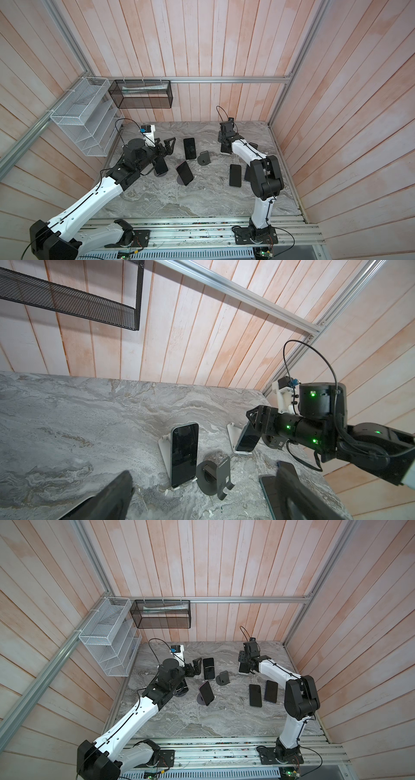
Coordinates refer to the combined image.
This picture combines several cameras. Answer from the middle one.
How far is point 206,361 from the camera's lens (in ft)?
2.011

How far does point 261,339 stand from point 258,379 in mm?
235

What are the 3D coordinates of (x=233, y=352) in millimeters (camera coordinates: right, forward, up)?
(130, 626, 168)

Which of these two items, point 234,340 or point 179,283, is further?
point 234,340

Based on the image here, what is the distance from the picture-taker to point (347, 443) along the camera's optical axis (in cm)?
23.6

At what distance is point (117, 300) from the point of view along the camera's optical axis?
1.254ft

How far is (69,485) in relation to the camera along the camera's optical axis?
0.296 m

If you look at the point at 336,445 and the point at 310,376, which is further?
the point at 310,376

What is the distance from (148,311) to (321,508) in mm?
497

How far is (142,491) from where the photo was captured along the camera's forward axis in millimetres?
335

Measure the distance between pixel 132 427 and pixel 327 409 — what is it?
466 millimetres

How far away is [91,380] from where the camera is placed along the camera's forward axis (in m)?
0.483

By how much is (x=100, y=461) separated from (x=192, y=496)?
0.236 meters

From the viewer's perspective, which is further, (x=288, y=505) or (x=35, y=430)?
(x=35, y=430)

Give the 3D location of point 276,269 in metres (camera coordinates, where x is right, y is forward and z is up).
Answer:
(0.234, 0.461, 0.369)

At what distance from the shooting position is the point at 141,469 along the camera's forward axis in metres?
0.365

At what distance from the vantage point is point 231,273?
16.90 inches
